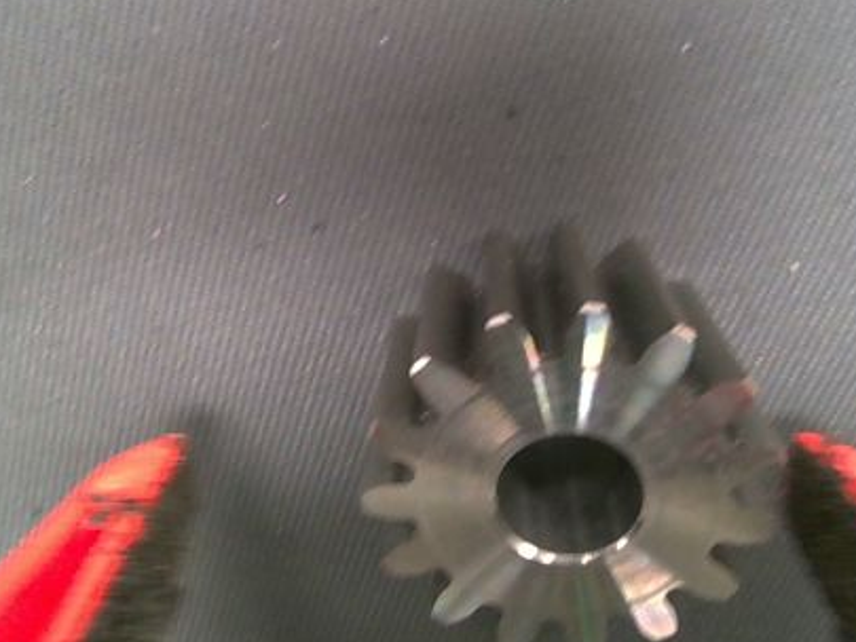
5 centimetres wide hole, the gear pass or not Yes.
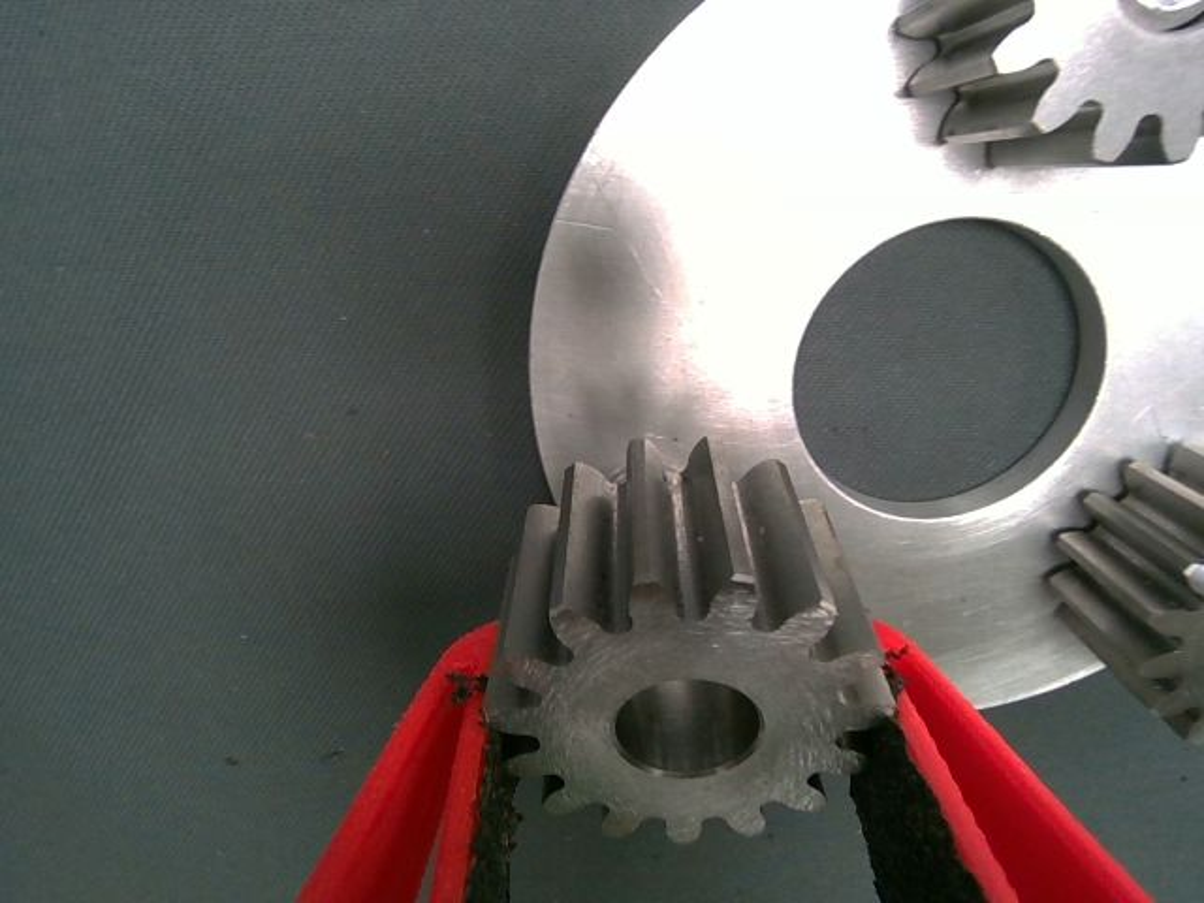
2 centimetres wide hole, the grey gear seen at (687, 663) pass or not No.
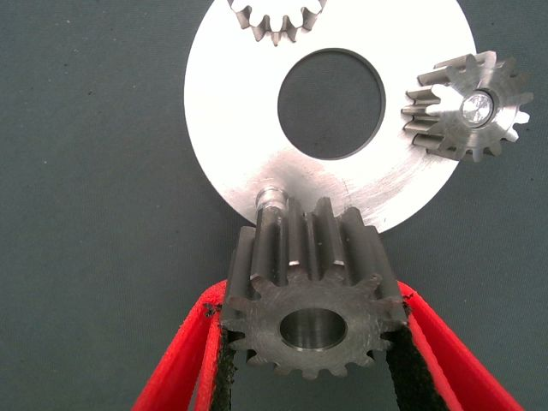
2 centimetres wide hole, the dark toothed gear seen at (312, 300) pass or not No.
